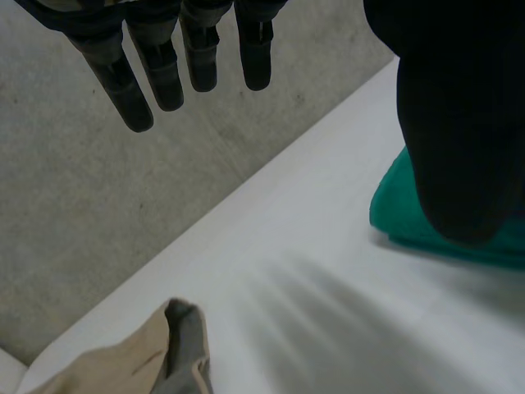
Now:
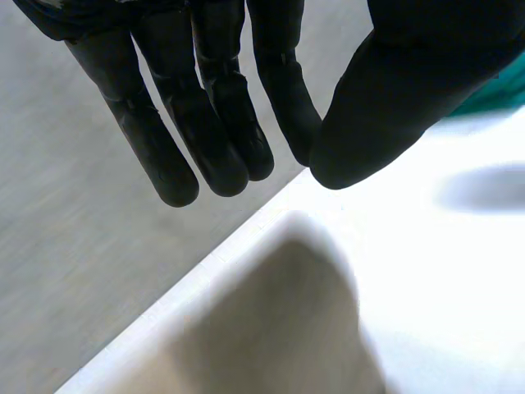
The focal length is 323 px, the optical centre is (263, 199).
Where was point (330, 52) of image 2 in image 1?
out of view
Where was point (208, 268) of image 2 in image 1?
[255, 183]
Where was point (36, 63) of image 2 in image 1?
out of view
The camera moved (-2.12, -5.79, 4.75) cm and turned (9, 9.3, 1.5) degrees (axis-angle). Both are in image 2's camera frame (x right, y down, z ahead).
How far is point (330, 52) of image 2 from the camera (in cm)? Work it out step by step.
In image 1: out of view, so can't triangulate
Depth ≈ 84.2 cm
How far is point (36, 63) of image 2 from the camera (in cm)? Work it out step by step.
In image 1: out of view, so can't triangulate
Depth ≈ 51.9 cm
